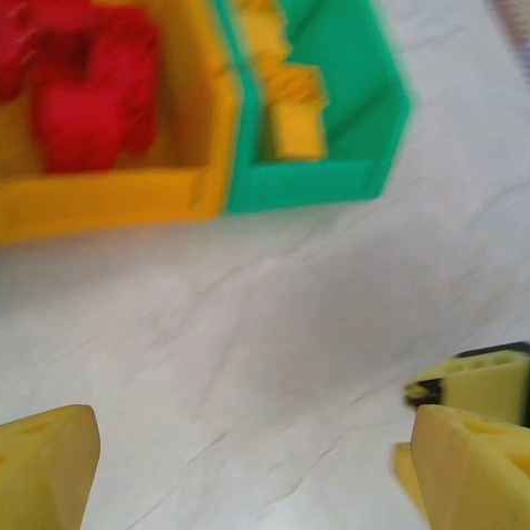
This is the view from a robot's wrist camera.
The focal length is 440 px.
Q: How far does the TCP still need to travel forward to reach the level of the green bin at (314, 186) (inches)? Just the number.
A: 7.5
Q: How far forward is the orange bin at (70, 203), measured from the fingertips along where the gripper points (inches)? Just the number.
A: 4.9
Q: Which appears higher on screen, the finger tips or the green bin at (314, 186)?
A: the green bin at (314, 186)
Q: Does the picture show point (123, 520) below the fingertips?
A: yes
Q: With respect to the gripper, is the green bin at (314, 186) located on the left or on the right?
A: right
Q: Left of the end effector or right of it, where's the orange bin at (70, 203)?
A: left
